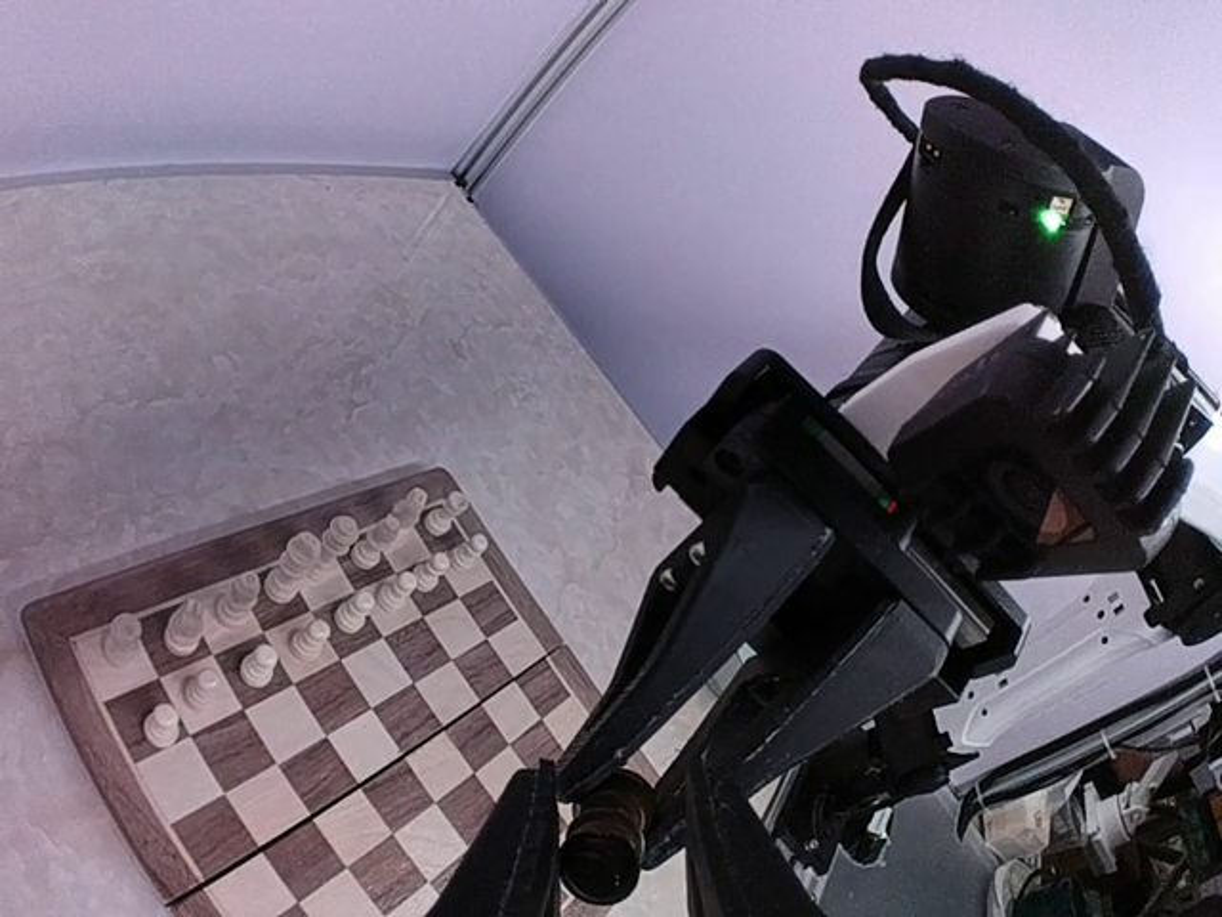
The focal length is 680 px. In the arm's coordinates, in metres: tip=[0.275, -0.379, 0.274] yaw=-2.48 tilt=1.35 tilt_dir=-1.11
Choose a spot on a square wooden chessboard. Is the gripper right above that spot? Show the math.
Square wooden chessboard: at (325, 791)
Spot straight below the gripper: (261, 896)
Gap right in the picture ~ 0.020 m
Gap up in the picture ~ 0.058 m
Picture right, in the arm's axes = (cos(yaw), sin(yaw)) = (cos(-2.48), sin(-2.48)) = (-0.789, -0.614)
Picture up, in the arm's axes = (-sin(yaw), cos(yaw)) = (0.614, -0.789)
Move = gap right * picture right + gap up * picture up = 0.020 * (-0.789, -0.614) + 0.058 * (0.614, -0.789) = (0.020, -0.058) m
New position = tip + move = (0.275, -0.379) + (0.020, -0.058) = (0.295, -0.437) m
Length of the move = sqrt(0.020**2 + (-0.058)**2) = 0.061 m
Lined up (within 0.02 m)? 0.061 >= 0.02, so no
